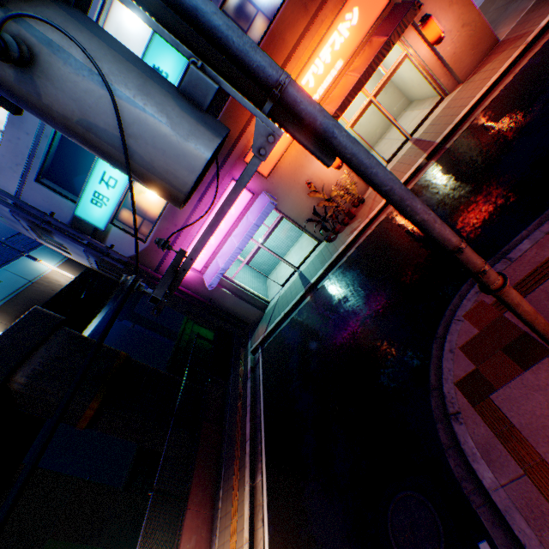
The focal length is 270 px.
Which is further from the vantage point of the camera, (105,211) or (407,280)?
(105,211)

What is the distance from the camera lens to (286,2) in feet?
29.6

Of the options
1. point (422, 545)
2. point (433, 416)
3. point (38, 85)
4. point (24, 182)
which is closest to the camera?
point (38, 85)

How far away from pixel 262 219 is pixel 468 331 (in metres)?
8.39

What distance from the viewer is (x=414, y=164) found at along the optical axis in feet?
33.7

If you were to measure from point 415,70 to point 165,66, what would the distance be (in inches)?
379

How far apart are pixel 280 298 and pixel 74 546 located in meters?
18.6

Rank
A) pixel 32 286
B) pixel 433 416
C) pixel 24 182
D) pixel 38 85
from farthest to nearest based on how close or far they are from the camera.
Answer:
pixel 32 286, pixel 24 182, pixel 433 416, pixel 38 85

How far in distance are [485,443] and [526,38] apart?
12.1 meters

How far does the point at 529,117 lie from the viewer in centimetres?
727

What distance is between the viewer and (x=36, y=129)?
33.3 feet

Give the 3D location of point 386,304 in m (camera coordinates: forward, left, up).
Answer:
(8.00, -3.26, -0.86)

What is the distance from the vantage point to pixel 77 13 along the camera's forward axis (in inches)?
70.2

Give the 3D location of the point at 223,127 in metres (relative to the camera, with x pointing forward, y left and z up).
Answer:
(2.16, 0.40, 1.16)

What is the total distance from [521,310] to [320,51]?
35.0ft

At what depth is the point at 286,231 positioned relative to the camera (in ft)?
53.0

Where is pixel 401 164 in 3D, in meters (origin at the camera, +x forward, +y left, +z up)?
(11.09, -5.11, 4.45)

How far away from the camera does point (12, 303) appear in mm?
12570

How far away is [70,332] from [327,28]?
16.2m

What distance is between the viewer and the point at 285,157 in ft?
37.6

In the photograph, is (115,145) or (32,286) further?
(32,286)

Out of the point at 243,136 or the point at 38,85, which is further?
the point at 243,136

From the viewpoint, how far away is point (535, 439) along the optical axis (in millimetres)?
3912
